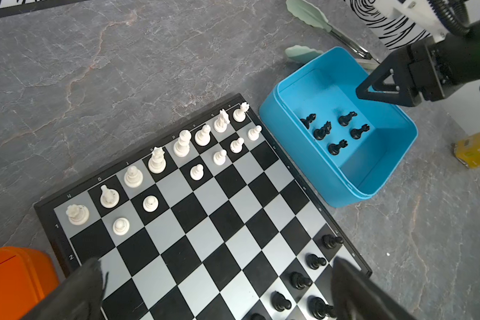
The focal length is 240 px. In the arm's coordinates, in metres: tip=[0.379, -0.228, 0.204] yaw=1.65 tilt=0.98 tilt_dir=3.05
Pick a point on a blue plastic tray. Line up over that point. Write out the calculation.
Blue plastic tray: pixel (320, 98)
Going straight down, the gripper lands at: (172, 271)
Offset right in the image ≈ 0.238 m
Offset up in the image ≈ 0.249 m
Image right, in the arm's axes = (cos(yaw), sin(yaw)) = (cos(1.65), sin(1.65)) = (-0.079, 0.997)
Image up, in the arm's axes = (-sin(yaw), cos(yaw)) = (-0.997, -0.079)
Move = offset right × image right + offset up × image up = 0.238 × (-0.079, 0.997) + 0.249 × (-0.997, -0.079) = (-0.267, 0.218) m
New position = tip + move = (0.379, -0.228) + (-0.267, 0.218) = (0.112, -0.010) m
Length of the move = √((-0.267)² + 0.218²) = 0.345 m
Lined up to begin with (within 0.02 m)? 0.345 ≥ 0.02, so no
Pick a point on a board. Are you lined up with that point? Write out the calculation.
Board: pixel (205, 256)
Going straight down, the gripper lands at: (172, 271)
Offset right in the image ≈ 0.033 m
Offset up in the image ≈ 0.013 m
Image right, in the arm's axes = (cos(yaw), sin(yaw)) = (cos(1.65), sin(1.65)) = (-0.079, 0.997)
Image up, in the arm's axes = (-sin(yaw), cos(yaw)) = (-0.997, -0.079)
Move = offset right × image right + offset up × image up = 0.033 × (-0.079, 0.997) + 0.013 × (-0.997, -0.079) = (-0.016, 0.032) m
New position = tip + move = (0.379, -0.228) + (-0.016, 0.032) = (0.363, -0.196) m
Length of the move = √((-0.016)² + 0.032²) = 0.036 m
Lined up (within 0.02 m)? 0.036 ≥ 0.02, so no
